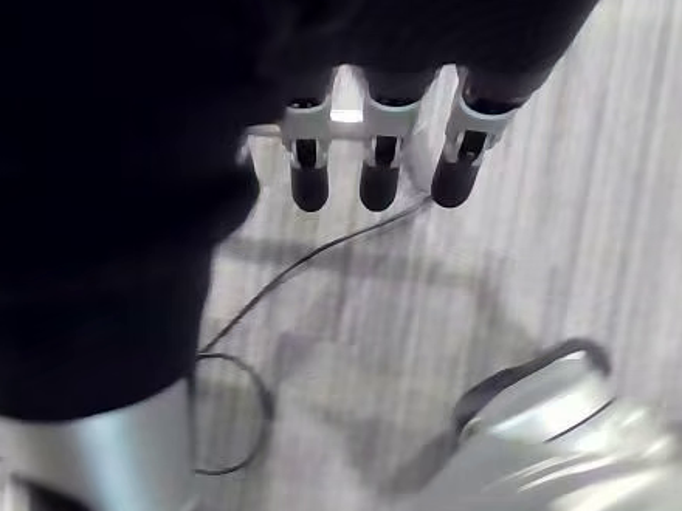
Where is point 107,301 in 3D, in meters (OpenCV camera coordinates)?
(-0.031, 0.006, 0.060)

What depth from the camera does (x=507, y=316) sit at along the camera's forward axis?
0.58 m

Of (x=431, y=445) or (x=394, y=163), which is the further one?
(x=431, y=445)

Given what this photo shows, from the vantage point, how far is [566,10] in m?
0.08

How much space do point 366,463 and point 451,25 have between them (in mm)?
607

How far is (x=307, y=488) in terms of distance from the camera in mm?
613

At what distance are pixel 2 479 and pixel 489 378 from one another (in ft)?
2.63

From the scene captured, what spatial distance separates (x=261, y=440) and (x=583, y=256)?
473 millimetres

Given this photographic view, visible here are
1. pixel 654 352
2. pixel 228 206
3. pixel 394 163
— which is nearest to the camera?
pixel 228 206

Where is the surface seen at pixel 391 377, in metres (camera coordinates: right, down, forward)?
(0.064, 0.158, 0.605)

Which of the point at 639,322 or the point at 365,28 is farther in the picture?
the point at 639,322

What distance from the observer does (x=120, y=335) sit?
6.3 cm

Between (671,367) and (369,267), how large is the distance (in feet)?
1.18

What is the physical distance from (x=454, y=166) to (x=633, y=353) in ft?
1.70

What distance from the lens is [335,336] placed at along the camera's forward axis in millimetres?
624

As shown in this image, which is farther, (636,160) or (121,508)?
(636,160)

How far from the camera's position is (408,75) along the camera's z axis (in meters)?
0.09

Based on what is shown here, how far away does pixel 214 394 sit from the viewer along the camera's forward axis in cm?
65.3

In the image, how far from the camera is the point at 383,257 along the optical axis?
2.041ft

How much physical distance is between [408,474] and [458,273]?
0.865 ft

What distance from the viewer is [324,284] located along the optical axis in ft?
2.08

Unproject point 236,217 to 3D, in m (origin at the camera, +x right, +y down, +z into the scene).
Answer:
(-0.015, -0.005, 0.067)

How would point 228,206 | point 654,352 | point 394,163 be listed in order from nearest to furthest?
point 228,206
point 394,163
point 654,352
